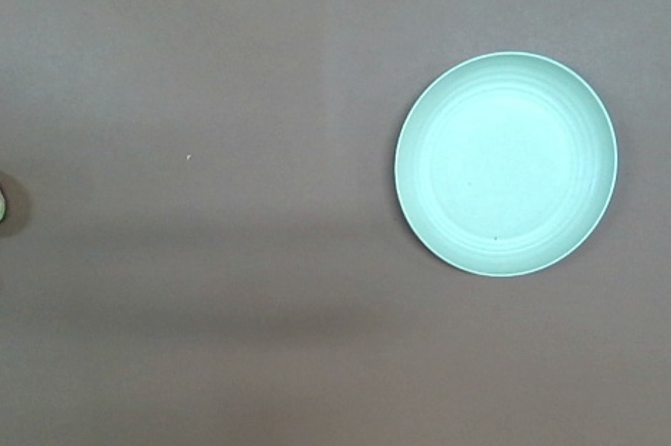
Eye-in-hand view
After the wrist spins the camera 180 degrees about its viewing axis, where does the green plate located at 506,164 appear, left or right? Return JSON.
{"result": "left"}
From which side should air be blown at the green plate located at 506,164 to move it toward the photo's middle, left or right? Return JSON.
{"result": "right"}
